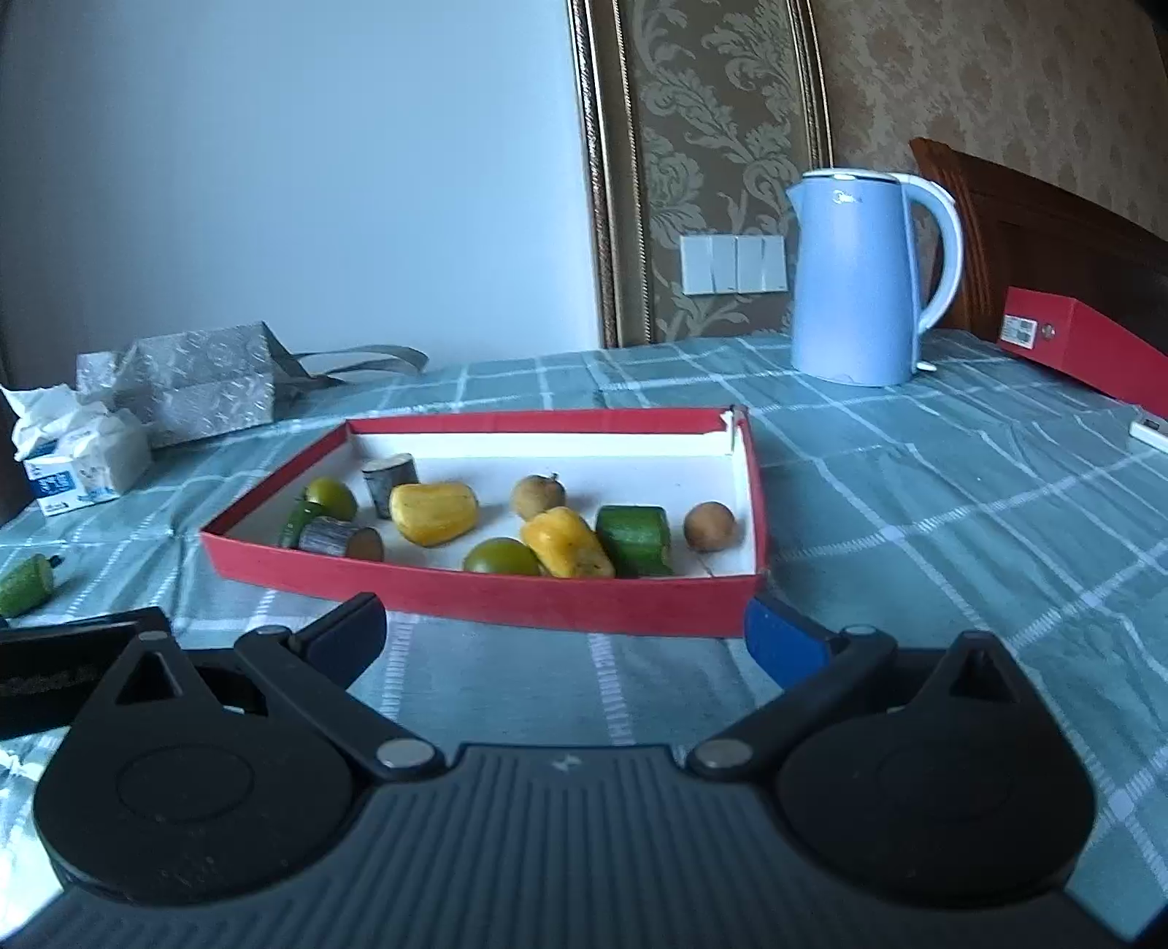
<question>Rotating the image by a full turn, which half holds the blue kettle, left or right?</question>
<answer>Right</answer>
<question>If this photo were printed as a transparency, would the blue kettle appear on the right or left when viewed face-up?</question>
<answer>Right</answer>
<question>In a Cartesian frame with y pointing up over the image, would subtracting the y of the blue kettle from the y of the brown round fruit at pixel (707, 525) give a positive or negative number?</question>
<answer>Negative</answer>
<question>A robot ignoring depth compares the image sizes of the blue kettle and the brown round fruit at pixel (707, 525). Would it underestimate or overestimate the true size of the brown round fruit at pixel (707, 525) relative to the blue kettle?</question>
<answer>Overestimate</answer>
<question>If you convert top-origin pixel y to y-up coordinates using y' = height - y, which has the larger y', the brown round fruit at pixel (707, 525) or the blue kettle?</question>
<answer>The blue kettle</answer>
